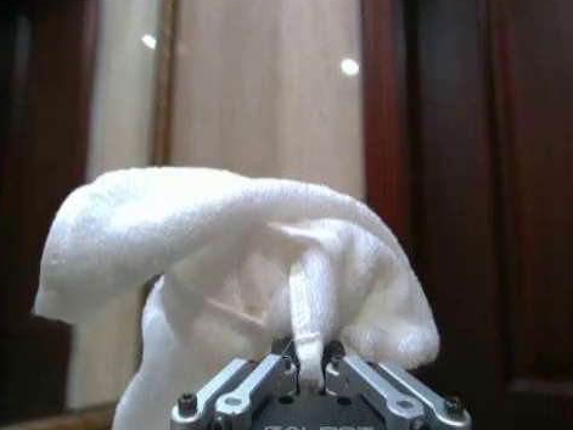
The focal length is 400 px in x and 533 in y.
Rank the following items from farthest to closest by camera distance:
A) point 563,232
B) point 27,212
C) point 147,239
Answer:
1. point 27,212
2. point 563,232
3. point 147,239

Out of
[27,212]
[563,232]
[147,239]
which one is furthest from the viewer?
[27,212]

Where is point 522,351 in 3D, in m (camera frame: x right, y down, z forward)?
(0.369, 0.160, 0.614)

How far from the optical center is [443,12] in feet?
2.451

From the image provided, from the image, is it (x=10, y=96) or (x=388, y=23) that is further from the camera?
(x=10, y=96)

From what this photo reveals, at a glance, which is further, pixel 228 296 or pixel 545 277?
pixel 545 277

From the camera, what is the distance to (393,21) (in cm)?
66.6

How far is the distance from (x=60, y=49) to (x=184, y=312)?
53.37 inches

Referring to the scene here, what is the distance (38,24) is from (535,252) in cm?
157.6

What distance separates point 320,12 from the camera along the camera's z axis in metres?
0.771

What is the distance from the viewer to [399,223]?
60.8 centimetres

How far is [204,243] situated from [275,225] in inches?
1.42

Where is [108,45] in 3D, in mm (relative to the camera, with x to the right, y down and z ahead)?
(-447, -320, 999)

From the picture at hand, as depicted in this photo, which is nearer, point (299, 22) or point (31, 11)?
point (299, 22)

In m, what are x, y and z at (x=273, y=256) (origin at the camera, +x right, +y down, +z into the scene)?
(-0.007, 0.016, 0.205)

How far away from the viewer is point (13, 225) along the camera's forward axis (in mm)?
1268

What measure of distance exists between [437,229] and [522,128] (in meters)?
0.185

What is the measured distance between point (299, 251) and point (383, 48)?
539mm

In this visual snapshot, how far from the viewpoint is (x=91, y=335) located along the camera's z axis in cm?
88.0

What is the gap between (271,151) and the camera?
30.38 inches

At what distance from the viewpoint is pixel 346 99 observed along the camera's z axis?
0.718 meters

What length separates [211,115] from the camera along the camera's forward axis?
0.854 meters

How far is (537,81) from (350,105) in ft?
1.011
